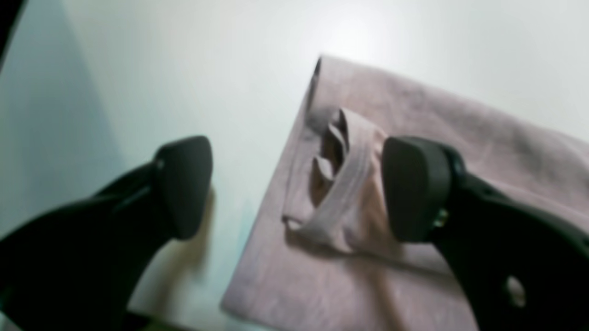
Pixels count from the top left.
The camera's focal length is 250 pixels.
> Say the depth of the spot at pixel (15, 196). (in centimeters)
15.6 cm
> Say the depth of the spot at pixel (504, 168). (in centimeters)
13.2 cm
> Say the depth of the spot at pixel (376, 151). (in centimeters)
11.7 cm
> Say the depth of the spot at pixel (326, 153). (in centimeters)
13.5 cm
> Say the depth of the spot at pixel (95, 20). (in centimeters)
15.5 cm
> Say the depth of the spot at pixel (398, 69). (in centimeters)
14.5 cm
